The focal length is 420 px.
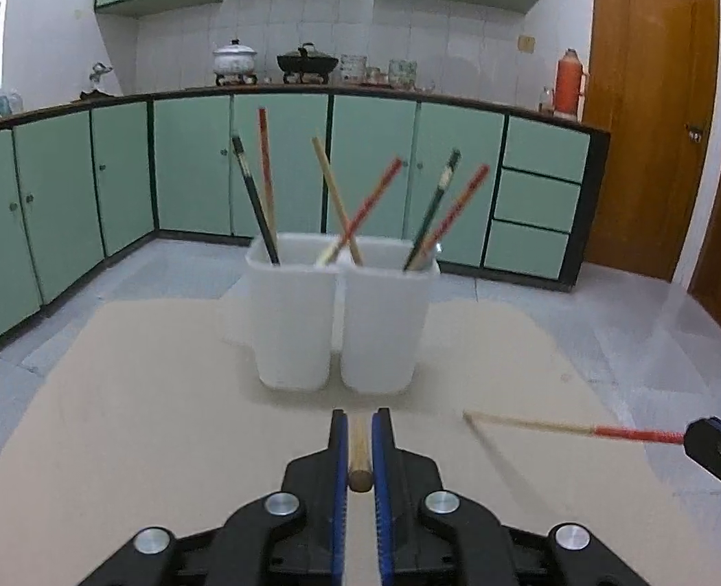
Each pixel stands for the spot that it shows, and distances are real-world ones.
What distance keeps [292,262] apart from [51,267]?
59.43 inches

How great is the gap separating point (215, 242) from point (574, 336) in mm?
1767

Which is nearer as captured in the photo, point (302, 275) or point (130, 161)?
point (302, 275)

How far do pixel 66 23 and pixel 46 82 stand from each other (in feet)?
1.232

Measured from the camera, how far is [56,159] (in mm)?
1269

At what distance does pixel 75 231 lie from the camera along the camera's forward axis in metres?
1.462

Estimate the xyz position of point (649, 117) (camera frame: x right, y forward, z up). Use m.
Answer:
(1.666, 1.848, 1.037)

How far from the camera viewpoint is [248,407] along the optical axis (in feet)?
1.157

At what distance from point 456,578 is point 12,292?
1.686 meters

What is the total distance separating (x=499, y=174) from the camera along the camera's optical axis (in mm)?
1696

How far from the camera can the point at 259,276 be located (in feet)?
1.048

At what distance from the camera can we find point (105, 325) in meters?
0.441

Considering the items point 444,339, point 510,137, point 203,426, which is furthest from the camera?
point 510,137

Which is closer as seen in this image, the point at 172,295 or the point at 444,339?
the point at 444,339

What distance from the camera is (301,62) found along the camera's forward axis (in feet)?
5.904

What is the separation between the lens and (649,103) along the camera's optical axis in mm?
1814

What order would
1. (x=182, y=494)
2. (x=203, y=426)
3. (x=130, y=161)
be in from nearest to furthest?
(x=182, y=494) < (x=203, y=426) < (x=130, y=161)

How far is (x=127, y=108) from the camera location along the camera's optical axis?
5.445 ft

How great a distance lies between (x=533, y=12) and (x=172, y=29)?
215.6cm

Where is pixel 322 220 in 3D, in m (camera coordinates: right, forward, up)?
(-0.178, 1.944, 0.341)

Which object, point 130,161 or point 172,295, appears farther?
point 130,161

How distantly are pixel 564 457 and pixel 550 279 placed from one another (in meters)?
1.708

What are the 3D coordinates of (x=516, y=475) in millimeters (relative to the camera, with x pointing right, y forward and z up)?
(127, 301, -146)
